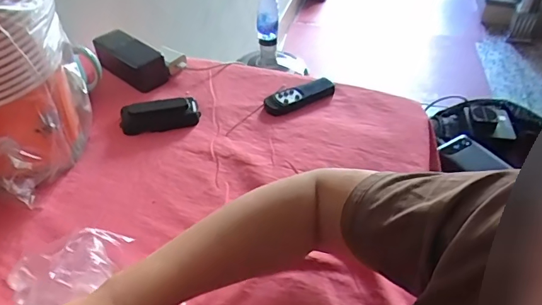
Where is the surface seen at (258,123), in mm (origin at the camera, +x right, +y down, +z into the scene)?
(-18, -41, 628)

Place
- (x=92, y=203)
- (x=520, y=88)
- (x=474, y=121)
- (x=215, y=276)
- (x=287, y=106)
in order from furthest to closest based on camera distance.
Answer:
(x=520, y=88) → (x=474, y=121) → (x=287, y=106) → (x=92, y=203) → (x=215, y=276)

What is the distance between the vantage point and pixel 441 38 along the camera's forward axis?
2598 millimetres

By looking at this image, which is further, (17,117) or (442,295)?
(17,117)

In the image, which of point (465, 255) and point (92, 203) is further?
point (92, 203)

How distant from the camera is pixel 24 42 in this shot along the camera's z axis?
427 mm

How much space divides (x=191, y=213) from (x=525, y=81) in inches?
90.12

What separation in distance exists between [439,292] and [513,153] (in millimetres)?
549

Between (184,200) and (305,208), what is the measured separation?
19.3cm

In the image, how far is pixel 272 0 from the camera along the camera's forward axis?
1273 millimetres

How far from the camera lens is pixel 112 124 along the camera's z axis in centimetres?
62.7

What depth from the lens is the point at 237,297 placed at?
43.1 centimetres

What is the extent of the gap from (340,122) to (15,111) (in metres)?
0.404

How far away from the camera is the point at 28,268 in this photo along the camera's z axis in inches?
14.90

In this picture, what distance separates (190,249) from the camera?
0.353 meters

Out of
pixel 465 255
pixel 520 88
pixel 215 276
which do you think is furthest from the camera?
pixel 520 88

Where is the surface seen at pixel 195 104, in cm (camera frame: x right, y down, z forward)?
(-11.0, -6.9, 63.5)

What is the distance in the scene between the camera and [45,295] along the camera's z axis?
372 millimetres

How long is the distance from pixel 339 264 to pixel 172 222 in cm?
19.1

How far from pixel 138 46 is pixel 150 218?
0.326m

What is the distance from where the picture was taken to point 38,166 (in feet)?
1.623

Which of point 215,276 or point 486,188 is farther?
point 215,276

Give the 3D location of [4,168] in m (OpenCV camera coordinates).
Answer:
(-0.303, 0.018, 0.495)
